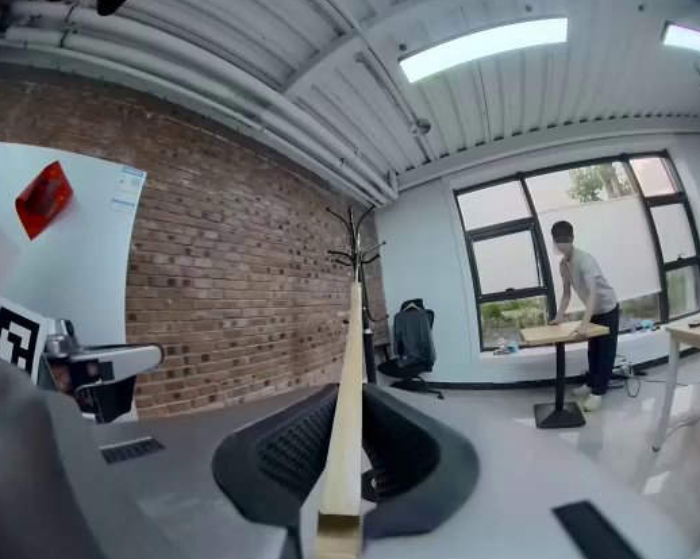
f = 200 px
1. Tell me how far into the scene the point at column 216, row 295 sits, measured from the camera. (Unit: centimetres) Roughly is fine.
Estimated at 107 cm.
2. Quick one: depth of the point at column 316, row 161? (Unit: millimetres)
That's 1761 mm.
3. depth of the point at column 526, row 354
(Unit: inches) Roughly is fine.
About 70 in.
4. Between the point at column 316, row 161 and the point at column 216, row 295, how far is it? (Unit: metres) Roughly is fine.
1.47 m
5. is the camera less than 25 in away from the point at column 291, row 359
No
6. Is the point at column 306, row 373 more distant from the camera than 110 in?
No
